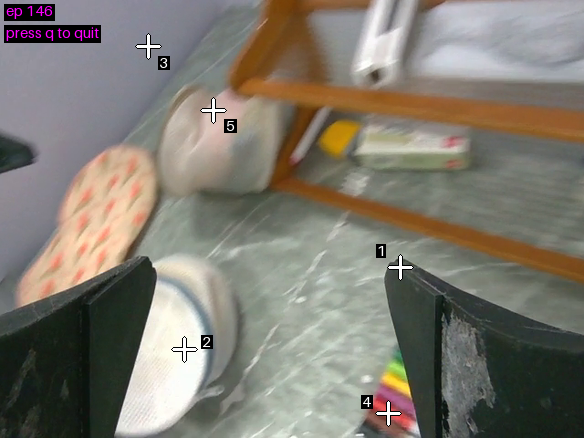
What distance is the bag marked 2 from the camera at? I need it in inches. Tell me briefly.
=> The camera is 15.6 inches from the bag marked 2.
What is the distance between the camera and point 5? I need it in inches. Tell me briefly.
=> The camera is 18.7 inches from point 5.
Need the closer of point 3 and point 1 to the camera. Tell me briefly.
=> Point 1 is closest.
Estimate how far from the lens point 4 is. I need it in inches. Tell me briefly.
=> I'd estimate 14.0 inches.
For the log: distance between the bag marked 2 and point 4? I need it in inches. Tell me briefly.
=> They're about 8.0 inches apart.
